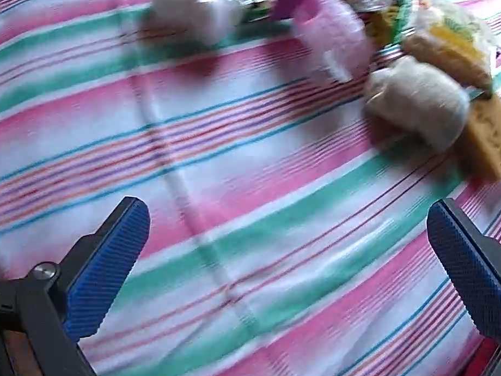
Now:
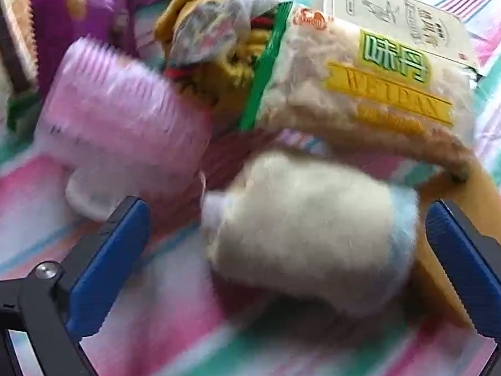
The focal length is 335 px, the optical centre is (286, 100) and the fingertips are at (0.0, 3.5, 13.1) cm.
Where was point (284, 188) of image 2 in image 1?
[415, 68]
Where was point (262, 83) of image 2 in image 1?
[400, 28]
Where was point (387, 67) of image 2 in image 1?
[454, 31]
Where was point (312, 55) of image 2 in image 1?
[423, 19]
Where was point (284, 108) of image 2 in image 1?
[413, 37]
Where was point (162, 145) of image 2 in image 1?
[358, 48]
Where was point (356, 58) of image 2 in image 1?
[442, 24]
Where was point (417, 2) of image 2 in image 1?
[466, 11]
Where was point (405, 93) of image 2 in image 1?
[462, 44]
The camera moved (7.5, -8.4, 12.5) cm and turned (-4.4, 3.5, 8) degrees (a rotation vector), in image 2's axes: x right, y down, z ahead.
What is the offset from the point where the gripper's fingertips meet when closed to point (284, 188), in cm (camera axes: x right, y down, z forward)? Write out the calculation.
In image 1: (415, 68)
Lens distortion: small
With the camera's turn undone = (415, 68) rotated by (4.4, -3.5, -8) degrees = (386, 27)
Shift in y = 27 − 188 = -161 px
Pixels from centre = 27 − 100 = -73 px
Depth = (focal length × move down − pixels from centre × move ahead) / shift = (335 × (-8.4) − (-73) × 12.5) / (-161) = (-2814 − (-912.5)) / (-161) = -1901.5 / (-161) = 11.8 cm
Right of the camera = (x − centre x) × depth / focal length = (284 − 286) × 11.8 / 335 = -0.1 cm
Down from the camera = (y − centre y) × depth / focal length = (188 − 100) × 11.8 / 335 = 3.1 cm
Offset = (right, down, depth) − fingertips = (-0.1, 3.1, 11.8) − (0.0, 3.5, 13.1) = (-0.1, -0.4, -1.3) cm
Would closing now pinch that exact spot? yes
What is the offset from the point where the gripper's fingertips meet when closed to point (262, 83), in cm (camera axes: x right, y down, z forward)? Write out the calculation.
In image 1: (400, 28)
Lens distortion: too large to triangulate
Depth by eye ≈ 12.6 cm
Right of the camera = (x − centre x) × depth / focal length = (262 − 286) × 12.6 / 335 = -0.9 cm
Down from the camera = (y − centre y) × depth / focal length = (83 − 100) × 12.6 / 335 = -0.6 cm
Offset = (right, down, depth) − fingertips = (-0.9, -0.6, 12.6) − (0.0, 3.5, 13.1) = (-0.9, -4.1, -0.5) cm
Would closing now pinch that exact spot? no
